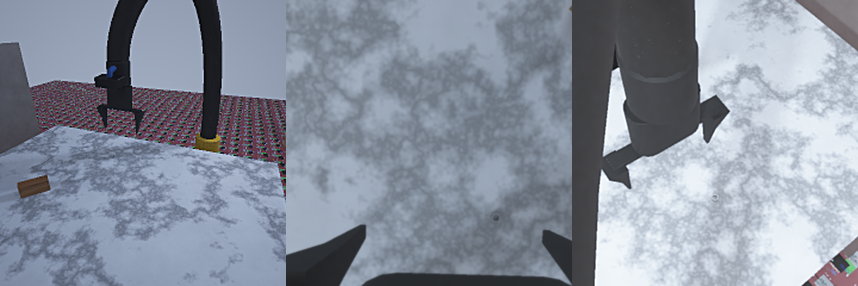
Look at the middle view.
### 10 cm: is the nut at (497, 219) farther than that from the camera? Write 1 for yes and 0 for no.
1

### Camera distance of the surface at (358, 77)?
Approx. 26.0 cm

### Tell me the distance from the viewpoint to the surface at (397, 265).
Approx. 26.2 cm

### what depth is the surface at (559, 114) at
Approx. 25.2 cm

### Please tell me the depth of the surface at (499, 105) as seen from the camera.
Approx. 25.5 cm

